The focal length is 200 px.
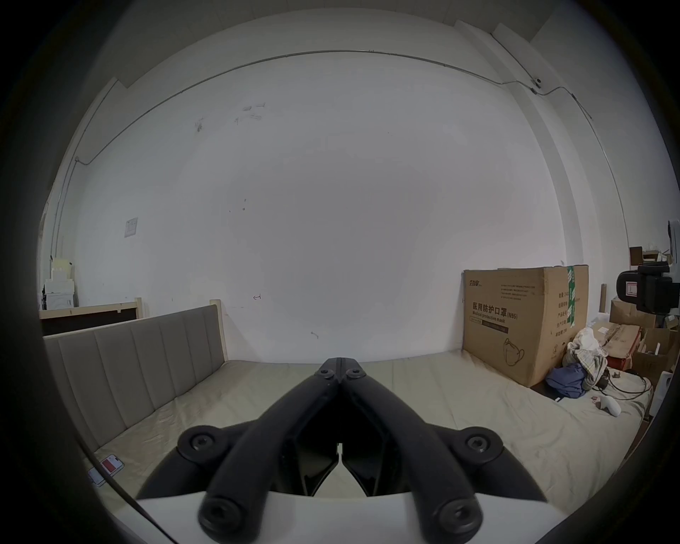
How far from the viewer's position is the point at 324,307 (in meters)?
1.109

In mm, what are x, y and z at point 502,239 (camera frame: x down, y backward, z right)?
(-238, -1114, 1148)

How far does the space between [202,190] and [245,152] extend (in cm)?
41.0

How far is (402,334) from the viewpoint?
3.629 feet

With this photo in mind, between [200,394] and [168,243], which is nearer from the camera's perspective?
[200,394]

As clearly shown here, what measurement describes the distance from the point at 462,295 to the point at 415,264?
0.386 meters

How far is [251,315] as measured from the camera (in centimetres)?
110.6

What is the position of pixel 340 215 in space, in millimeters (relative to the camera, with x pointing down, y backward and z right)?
(-330, -1120, 3)

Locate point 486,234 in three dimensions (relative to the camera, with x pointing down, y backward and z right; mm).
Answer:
(-259, -1115, 990)

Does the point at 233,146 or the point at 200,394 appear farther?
the point at 233,146

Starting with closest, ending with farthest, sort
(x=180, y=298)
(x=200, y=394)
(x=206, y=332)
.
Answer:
(x=200, y=394)
(x=206, y=332)
(x=180, y=298)

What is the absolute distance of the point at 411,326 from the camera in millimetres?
1108

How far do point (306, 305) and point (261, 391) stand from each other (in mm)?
522

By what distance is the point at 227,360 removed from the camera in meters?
1.065

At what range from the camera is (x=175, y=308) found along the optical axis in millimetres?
1094

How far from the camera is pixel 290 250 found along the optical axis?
111.5 centimetres

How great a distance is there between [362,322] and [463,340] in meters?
0.682

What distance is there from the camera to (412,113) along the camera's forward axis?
1.133 m

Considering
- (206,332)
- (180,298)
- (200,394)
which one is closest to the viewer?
(200,394)

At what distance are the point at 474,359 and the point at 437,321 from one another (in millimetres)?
327

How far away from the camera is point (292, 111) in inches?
44.81

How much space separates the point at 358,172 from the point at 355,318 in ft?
2.856
